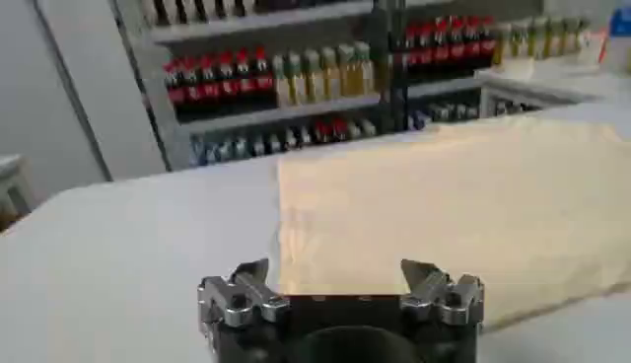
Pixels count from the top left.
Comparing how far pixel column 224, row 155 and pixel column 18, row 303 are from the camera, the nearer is pixel column 18, row 303.
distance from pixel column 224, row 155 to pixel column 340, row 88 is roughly 58.0cm
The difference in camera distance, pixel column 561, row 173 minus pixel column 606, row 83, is -39.8cm.
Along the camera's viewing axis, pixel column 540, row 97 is 95.4cm out.
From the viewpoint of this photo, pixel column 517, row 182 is 44.3cm away.
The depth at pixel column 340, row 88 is 139.2cm.
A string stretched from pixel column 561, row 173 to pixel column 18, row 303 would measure 68.6cm.
